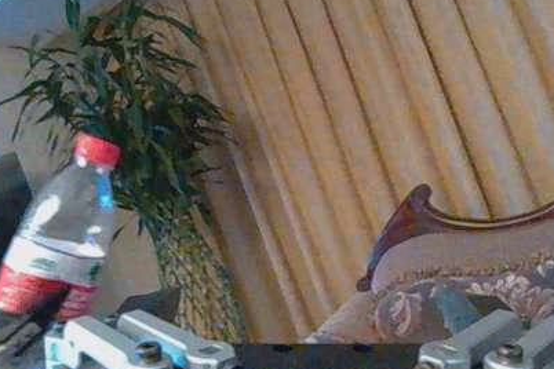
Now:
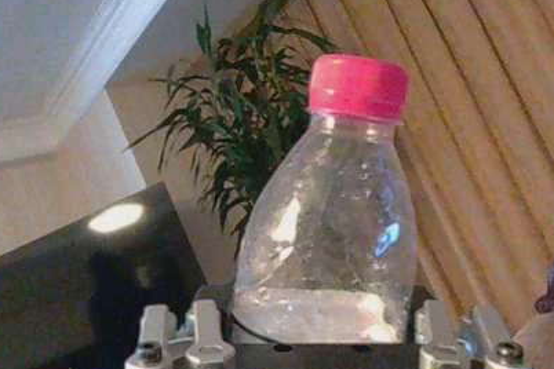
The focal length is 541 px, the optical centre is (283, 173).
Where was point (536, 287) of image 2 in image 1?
[360, 269]
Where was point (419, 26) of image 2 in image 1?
[282, 30]
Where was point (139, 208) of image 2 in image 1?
out of view
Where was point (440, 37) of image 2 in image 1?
[299, 43]
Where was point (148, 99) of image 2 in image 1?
[6, 67]
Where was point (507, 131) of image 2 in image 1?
[349, 134]
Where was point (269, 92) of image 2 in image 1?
[134, 74]
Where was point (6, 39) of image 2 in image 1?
out of view
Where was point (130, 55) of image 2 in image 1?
out of view
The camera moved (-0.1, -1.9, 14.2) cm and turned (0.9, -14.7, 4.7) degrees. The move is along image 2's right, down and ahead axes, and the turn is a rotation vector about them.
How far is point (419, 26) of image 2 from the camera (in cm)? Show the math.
In image 1: (282, 30)
Lens distortion: small
Corrected for the turn = (282, 30) rotated by (-0.9, 14.7, -4.7) degrees = (411, 30)
Shift in x = 411 - 419 = -8 px, too small to triangulate
Depth by eye ≈ 234.4 cm
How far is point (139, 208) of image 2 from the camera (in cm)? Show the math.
In image 1: out of view, so can't triangulate
Depth by eye ≈ 245.0 cm
